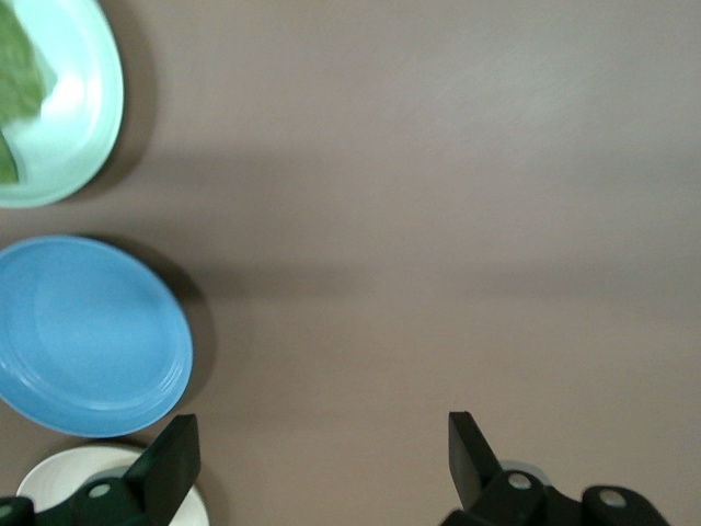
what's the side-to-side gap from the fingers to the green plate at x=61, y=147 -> Left: 0.213 m
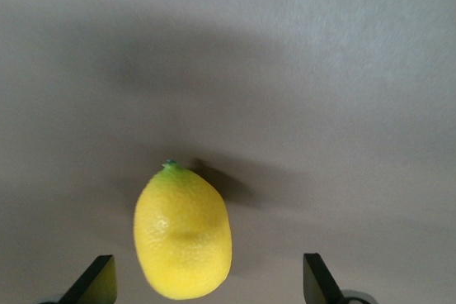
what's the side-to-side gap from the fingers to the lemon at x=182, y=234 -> Left: 0.016 m
